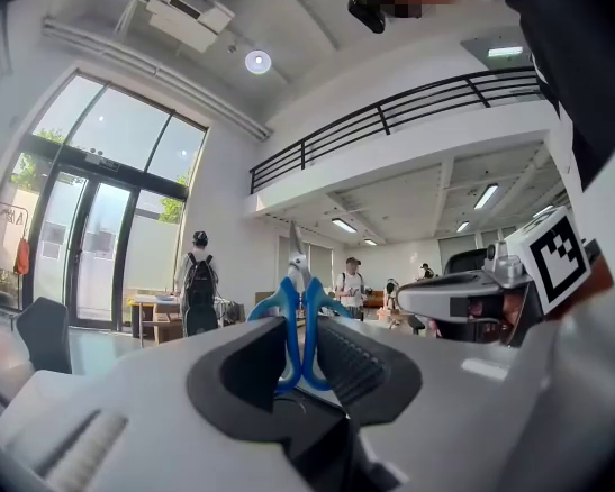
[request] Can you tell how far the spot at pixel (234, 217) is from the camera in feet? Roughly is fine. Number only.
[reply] 11
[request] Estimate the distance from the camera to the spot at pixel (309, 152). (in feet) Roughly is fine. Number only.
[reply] 9
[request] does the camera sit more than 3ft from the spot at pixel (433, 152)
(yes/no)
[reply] Yes.
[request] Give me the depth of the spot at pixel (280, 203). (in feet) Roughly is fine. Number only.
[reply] 10
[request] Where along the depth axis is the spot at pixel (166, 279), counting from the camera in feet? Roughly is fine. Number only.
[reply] 8
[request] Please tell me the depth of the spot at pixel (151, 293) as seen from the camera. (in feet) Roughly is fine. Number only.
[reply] 7
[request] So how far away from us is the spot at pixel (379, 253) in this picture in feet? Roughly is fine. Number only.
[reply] 20
